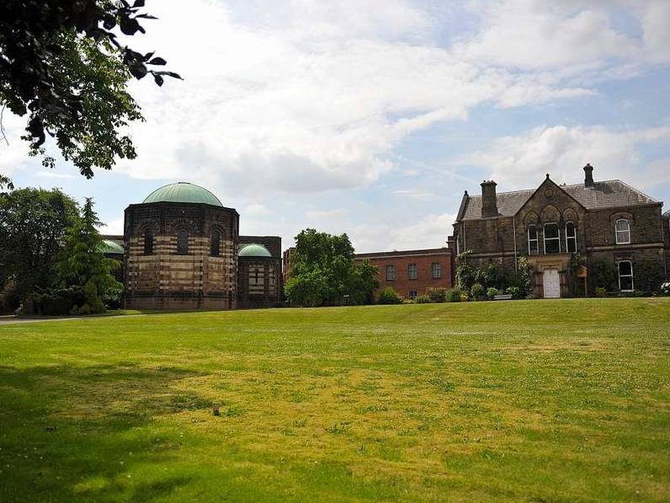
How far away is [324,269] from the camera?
60259 mm

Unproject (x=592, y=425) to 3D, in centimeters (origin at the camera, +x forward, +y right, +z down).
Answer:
(785, 346, 234)

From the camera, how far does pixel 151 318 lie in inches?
1469

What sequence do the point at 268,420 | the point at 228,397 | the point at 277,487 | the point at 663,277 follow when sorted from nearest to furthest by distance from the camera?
the point at 277,487 → the point at 268,420 → the point at 228,397 → the point at 663,277

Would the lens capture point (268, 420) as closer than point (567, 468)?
No

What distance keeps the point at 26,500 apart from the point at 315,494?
267cm

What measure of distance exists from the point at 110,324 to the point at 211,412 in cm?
2425

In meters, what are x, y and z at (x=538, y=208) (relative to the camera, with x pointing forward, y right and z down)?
(53.92, 18.86, -3.98)

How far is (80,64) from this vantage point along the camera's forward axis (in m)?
13.6

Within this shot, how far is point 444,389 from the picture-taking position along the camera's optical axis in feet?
34.4

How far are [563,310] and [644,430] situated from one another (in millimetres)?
26752

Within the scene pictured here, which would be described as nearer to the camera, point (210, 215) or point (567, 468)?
point (567, 468)

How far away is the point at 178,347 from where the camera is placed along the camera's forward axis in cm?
1754

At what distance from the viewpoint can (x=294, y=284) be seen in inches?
2329

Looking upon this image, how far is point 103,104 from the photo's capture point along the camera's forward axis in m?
14.0

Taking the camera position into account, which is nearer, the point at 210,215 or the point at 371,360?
the point at 371,360

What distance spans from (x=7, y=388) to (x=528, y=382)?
31.1ft

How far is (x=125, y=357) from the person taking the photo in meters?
15.0

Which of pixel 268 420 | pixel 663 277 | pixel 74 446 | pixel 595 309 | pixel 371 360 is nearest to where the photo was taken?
pixel 74 446

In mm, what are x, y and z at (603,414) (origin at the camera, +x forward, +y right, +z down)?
(8468, 3903, 2359)

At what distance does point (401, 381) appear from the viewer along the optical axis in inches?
451

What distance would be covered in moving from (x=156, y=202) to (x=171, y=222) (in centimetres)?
259

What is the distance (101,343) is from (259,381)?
30.7ft
